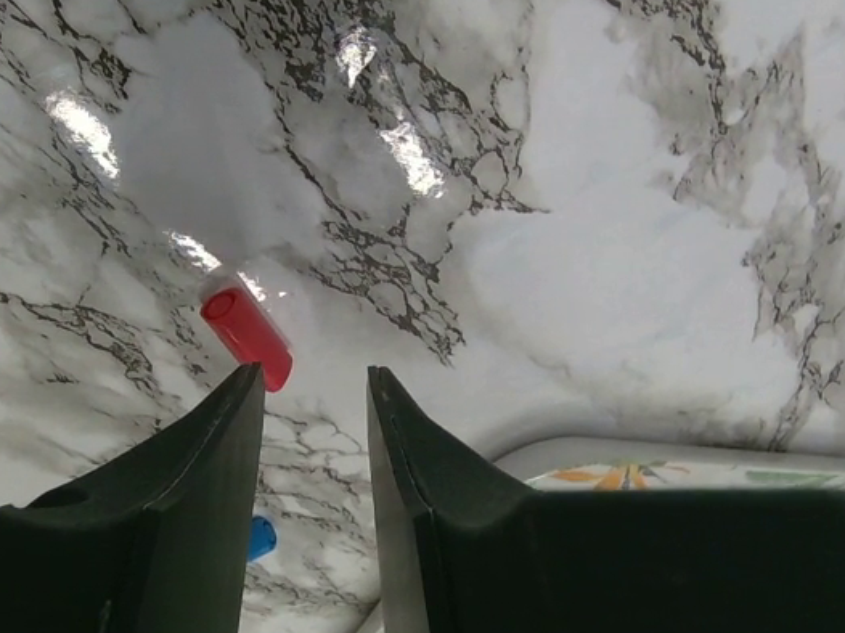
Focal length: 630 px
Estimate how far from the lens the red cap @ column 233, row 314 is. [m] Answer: 0.16 metres.
